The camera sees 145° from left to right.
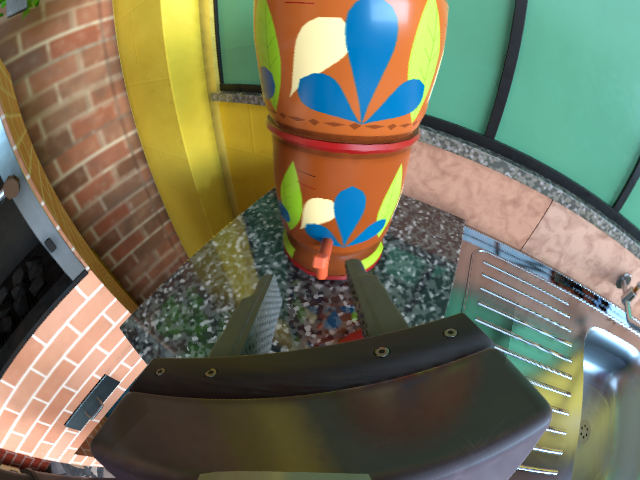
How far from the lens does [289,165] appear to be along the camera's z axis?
0.941 feet

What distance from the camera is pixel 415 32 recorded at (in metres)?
0.153

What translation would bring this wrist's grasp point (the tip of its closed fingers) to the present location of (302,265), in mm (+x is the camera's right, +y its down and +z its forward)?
(-23, 11, 234)

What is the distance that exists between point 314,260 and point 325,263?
1.5 cm

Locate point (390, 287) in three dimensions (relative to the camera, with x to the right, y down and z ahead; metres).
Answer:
(0.118, 0.079, 0.408)

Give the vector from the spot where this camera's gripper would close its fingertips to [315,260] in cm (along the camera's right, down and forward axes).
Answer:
(0.1, -0.8, 9.2)

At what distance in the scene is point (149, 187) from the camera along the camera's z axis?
42.11 inches

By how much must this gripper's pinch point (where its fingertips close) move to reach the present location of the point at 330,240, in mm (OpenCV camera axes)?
(20, -30, 156)

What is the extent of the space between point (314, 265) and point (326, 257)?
0.072ft

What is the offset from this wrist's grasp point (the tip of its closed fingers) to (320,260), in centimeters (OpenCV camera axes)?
(0.6, -0.8, 9.1)

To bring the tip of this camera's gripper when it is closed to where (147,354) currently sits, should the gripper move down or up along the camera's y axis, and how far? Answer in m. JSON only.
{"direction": "down", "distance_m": 0.146}

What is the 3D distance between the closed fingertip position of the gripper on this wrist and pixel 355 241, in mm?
176

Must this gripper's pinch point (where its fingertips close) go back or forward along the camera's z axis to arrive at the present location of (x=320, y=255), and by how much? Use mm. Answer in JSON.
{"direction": "forward", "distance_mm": 101}

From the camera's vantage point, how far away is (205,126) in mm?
779

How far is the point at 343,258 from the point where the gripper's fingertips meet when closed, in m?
0.216

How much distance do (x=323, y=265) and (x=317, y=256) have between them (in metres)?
0.012

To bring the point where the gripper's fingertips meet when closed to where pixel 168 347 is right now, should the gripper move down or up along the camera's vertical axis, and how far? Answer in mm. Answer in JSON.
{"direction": "down", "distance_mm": 132}

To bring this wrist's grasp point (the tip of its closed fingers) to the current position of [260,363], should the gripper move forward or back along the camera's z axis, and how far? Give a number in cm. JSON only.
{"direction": "back", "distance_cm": 11.6}

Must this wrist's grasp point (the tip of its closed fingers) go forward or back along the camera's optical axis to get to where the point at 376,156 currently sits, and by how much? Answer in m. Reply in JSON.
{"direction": "forward", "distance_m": 0.074}

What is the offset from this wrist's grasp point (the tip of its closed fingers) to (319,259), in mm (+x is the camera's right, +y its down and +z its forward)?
(5, -9, 91)
